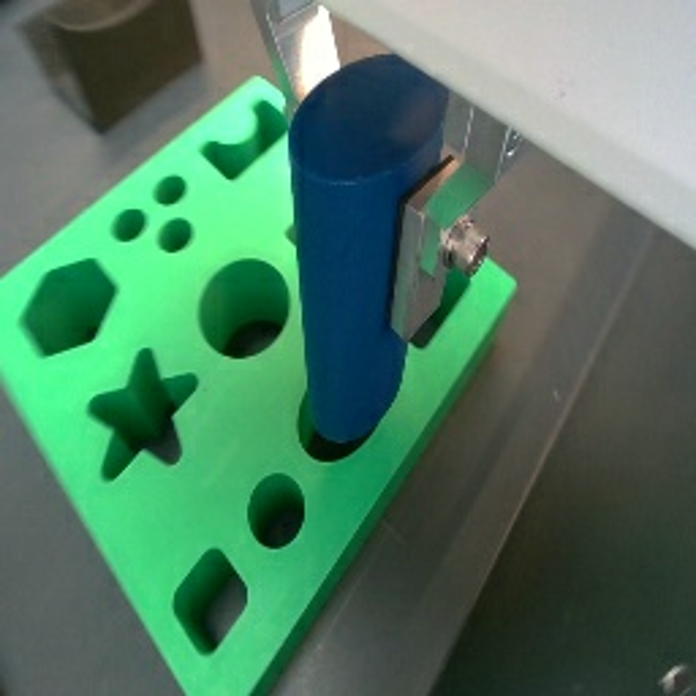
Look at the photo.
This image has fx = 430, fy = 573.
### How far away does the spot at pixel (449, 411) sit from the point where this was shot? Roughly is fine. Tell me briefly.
Looks like 11 inches.

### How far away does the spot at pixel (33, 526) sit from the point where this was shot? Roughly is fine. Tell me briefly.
Looks like 10 inches.

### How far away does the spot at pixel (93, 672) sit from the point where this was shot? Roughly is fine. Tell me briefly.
Looks like 8 inches.

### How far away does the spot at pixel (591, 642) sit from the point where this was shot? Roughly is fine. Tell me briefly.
Looks like 6 inches.

